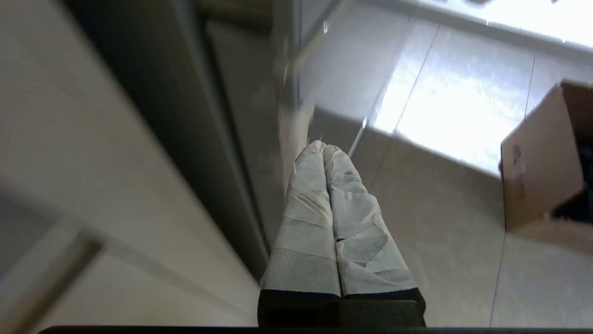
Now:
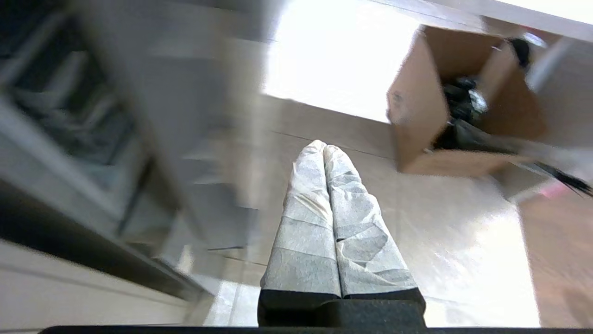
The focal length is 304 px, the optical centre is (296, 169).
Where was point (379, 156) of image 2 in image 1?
[485, 210]
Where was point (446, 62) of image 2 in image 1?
[584, 124]
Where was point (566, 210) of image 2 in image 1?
out of view
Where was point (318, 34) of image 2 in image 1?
[434, 77]
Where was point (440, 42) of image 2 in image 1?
[577, 101]
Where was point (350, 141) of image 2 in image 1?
[454, 188]
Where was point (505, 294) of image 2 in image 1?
out of view
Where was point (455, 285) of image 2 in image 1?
out of view
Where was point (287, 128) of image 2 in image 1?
[389, 165]
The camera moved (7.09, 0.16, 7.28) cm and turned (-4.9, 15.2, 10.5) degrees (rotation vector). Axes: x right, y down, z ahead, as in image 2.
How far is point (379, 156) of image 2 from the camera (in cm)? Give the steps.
In image 1: (485, 210)
Lens distortion: small
Corrected for the turn = (485, 210) rotated by (4.9, -15.2, -10.5) degrees = (388, 157)
Shift in x = 388 - 379 = 9 px, too small to triangulate
Depth ≈ 143.1 cm
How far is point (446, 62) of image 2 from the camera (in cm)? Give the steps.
In image 1: (584, 124)
Lens distortion: small
Corrected for the turn = (584, 124) rotated by (4.9, -15.2, -10.5) degrees = (451, 70)
Shift in y = 70 - 62 = 8 px, too small to triangulate
Depth ≈ 144.0 cm
